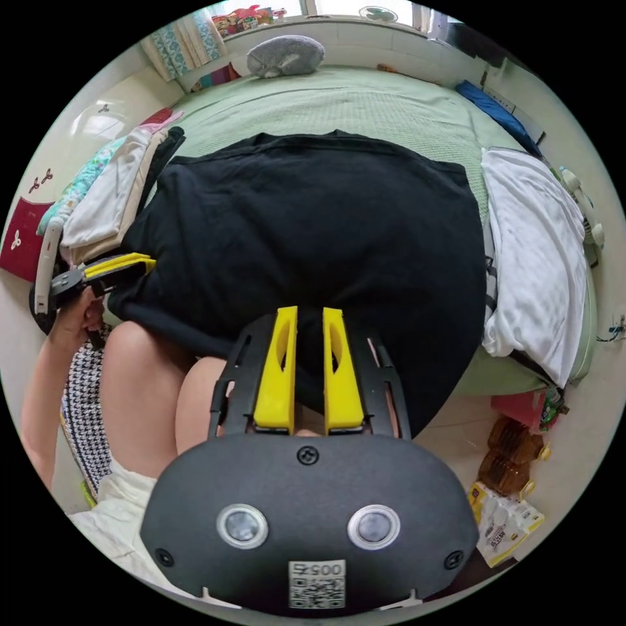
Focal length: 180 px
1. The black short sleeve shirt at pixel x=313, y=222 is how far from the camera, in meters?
0.166
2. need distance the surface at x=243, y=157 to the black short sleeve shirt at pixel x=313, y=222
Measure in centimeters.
19.1
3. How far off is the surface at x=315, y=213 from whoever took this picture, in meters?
0.167
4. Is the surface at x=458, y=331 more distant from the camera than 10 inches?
no
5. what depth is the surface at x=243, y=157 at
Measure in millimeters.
205
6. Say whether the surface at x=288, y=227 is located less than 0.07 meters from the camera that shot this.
no
